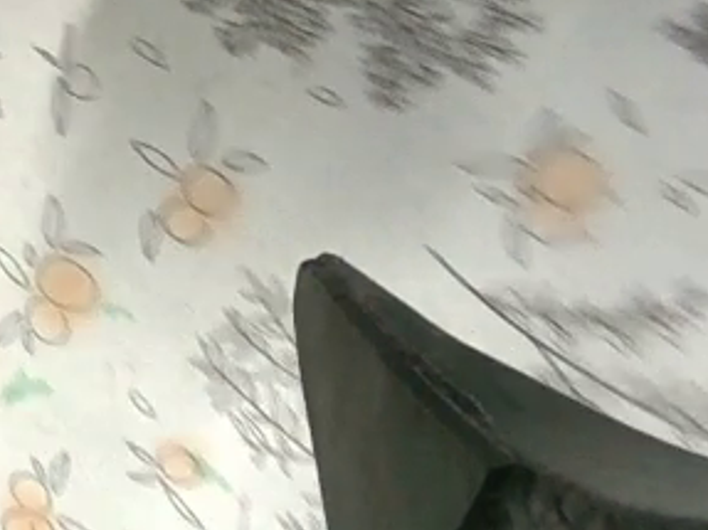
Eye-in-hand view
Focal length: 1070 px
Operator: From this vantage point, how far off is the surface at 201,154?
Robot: approx. 19.4 centimetres
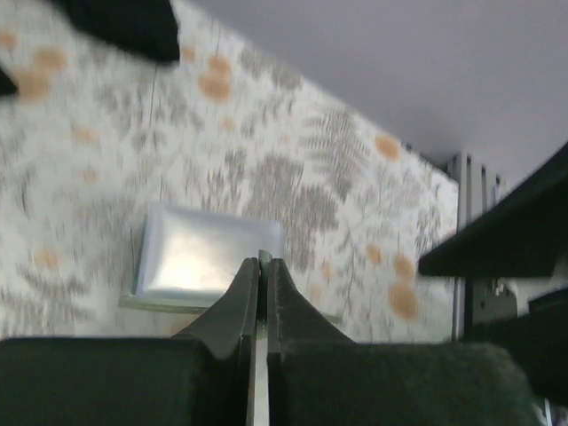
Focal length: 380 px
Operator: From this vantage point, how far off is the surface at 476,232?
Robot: approx. 15.7 centimetres
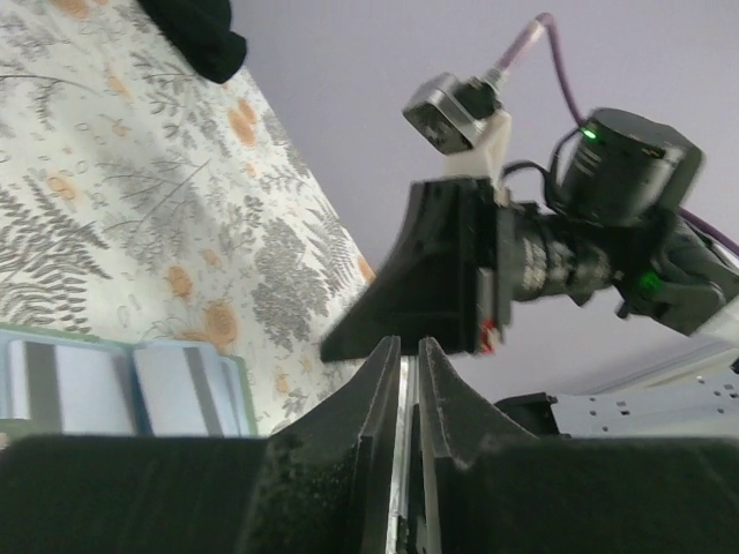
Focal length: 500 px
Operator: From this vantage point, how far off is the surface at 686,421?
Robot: approx. 42.5 centimetres
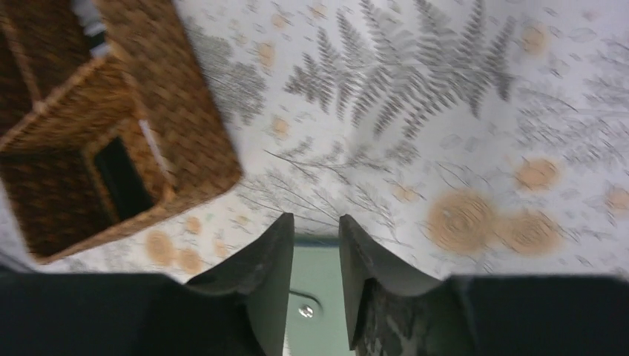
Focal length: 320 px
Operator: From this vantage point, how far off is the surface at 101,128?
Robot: approx. 31.9 centimetres
